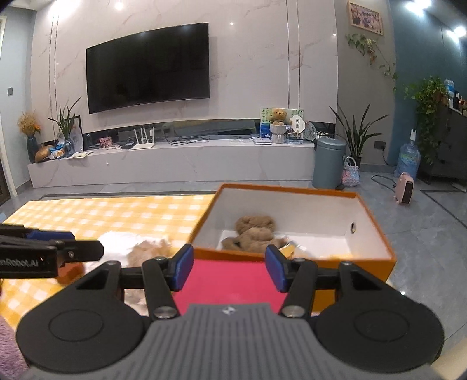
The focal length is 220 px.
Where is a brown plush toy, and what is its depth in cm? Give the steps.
Location: (278, 117)
Endpoints: (268, 117), (287, 116)
Apparent size = sqrt((287 - 268)**2 + (117 - 116)**2) = 19 px
Actual size ~ 16.3 cm
Distance = focal length * actual size / apparent size = 220 * 16.3 / 19 = 188.7 cm
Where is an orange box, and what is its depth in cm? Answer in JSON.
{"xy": [333, 223], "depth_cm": 44.0}
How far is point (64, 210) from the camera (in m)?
0.584
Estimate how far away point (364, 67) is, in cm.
156.6
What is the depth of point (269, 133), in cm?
189.0
